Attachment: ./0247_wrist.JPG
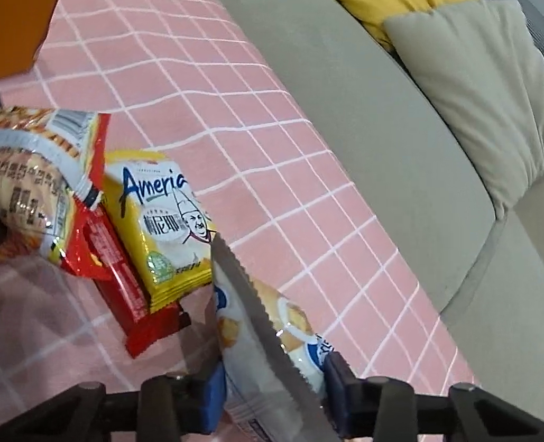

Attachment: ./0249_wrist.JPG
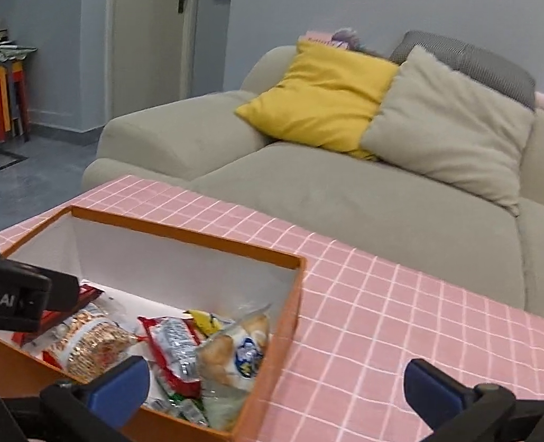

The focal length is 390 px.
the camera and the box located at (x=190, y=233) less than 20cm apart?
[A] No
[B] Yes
[A] No
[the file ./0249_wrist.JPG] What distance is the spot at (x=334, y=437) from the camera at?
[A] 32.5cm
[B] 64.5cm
[A] 32.5cm
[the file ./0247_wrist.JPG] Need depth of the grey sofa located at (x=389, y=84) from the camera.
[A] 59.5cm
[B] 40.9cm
[A] 59.5cm
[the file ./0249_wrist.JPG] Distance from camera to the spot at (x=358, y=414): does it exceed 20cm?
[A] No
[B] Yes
[B] Yes
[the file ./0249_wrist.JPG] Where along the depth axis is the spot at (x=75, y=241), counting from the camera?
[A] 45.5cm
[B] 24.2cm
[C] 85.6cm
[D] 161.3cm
[A] 45.5cm
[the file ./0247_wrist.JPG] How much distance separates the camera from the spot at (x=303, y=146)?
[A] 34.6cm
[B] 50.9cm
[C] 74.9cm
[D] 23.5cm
[A] 34.6cm
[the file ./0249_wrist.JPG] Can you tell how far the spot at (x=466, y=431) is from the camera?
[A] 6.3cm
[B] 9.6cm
[A] 6.3cm
